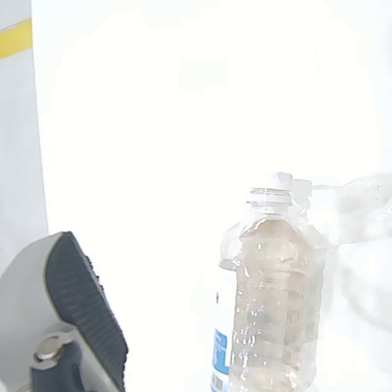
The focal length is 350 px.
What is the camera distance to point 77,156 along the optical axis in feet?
1.205

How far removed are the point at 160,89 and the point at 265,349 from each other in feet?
0.760

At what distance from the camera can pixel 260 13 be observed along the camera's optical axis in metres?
0.283

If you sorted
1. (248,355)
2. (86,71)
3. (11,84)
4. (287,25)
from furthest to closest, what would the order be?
(11,84)
(86,71)
(287,25)
(248,355)

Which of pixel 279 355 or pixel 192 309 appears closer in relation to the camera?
pixel 279 355

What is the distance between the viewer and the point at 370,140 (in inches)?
9.39

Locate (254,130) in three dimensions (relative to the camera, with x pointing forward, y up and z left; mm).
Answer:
(281, 51, -46)

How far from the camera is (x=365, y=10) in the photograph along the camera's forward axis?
24.5 cm

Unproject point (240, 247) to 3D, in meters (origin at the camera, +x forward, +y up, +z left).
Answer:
(0.280, -0.041, -0.036)

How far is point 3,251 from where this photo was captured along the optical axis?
1.384 m

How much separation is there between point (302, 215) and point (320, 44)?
0.125 metres

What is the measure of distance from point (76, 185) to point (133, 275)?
0.106m

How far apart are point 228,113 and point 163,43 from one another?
0.087 metres

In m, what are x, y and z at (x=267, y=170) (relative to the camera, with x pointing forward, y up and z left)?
(0.275, 0.021, -0.056)

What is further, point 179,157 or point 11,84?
point 11,84

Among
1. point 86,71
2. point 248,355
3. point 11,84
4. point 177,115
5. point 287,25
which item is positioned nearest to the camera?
point 248,355

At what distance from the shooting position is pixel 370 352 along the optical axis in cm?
23.0

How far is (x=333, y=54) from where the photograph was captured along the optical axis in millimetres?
254

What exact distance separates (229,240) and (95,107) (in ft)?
0.594

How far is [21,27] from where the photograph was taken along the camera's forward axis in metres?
1.364

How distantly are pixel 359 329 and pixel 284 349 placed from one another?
59mm

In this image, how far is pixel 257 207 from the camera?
0.910 ft

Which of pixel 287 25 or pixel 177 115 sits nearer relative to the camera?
pixel 287 25
